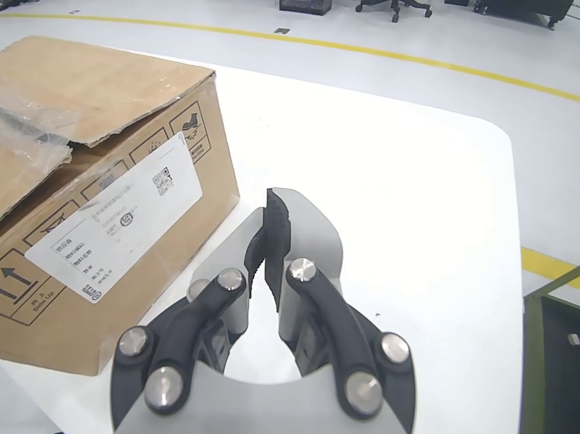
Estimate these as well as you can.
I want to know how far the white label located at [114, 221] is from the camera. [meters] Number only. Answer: 0.185
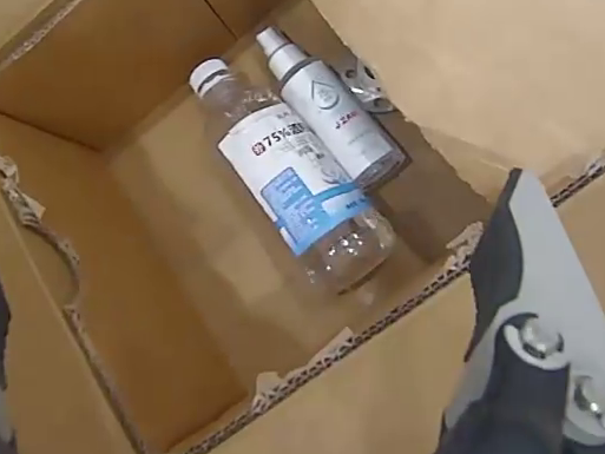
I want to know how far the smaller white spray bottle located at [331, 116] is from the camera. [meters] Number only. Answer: 0.373
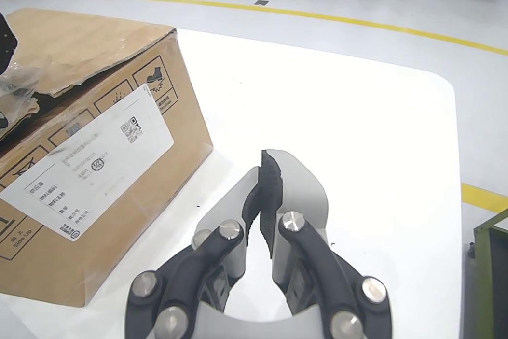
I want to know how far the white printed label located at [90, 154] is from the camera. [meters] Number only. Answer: 0.178
